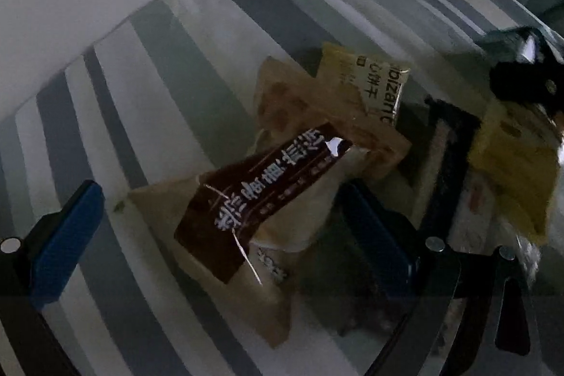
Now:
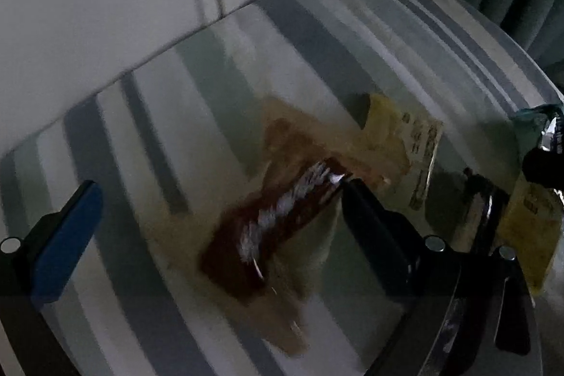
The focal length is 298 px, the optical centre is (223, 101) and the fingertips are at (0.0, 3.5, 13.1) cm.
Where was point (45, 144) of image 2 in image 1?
[23, 123]
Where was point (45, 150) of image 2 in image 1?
[23, 129]
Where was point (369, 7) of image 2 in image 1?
out of view
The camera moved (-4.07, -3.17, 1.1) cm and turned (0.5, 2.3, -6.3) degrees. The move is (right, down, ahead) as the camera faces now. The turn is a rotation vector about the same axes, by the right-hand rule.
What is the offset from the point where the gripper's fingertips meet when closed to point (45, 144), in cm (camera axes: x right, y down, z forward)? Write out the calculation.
Match in image 1: (23, 123)
Lens distortion: too large to triangulate
Depth ≈ 18.2 cm
Right of the camera ≈ -12.6 cm
Down from the camera ≈ 3.1 cm
From the fingertips = (right, down, depth) - fingertips = (-12.6, 3.1, 18.2) - (0.0, 3.5, 13.1) = (-12.6, -0.4, 5.1) cm
Would closing now pinch that exact spot? no
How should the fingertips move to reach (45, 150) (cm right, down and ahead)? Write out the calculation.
Match in image 1: (23, 129)
Lens distortion: too large to triangulate
Depth ≈ 18.0 cm
Right of the camera ≈ -12.5 cm
Down from the camera ≈ 3.5 cm
From the fingertips = (right, down, depth) - fingertips = (-12.5, 3.5, 18.0) - (0.0, 3.5, 13.1) = (-12.5, 0.0, 4.9) cm
Would closing now pinch that exact spot? no
